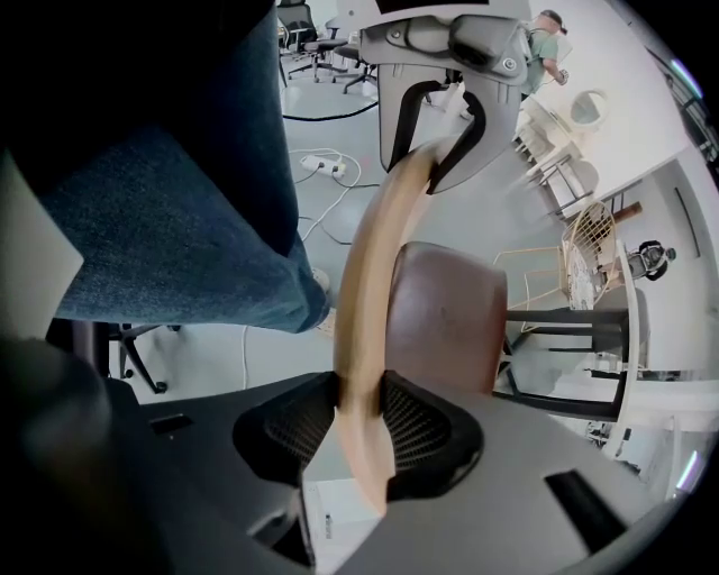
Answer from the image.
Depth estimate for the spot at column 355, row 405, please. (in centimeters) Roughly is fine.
9 centimeters
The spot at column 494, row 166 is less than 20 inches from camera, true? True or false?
false
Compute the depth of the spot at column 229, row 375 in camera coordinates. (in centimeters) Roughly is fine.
61 centimeters
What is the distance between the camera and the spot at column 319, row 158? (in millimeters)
812 millimeters
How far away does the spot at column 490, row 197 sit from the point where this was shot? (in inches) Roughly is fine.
41 inches
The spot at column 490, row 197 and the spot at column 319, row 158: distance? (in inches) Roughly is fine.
50 inches
